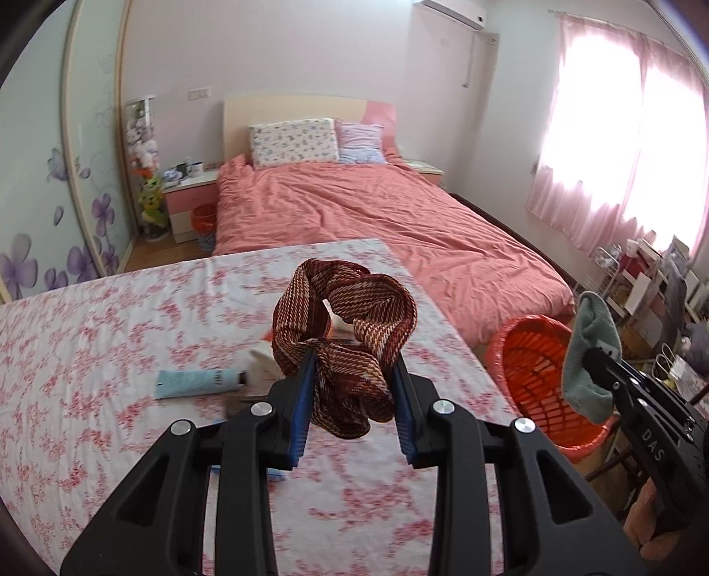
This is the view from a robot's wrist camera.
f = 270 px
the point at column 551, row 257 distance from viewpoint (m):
1.78
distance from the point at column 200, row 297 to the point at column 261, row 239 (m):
0.56
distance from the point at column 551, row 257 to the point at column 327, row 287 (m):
2.32
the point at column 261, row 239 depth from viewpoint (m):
0.84
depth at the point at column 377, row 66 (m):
1.56
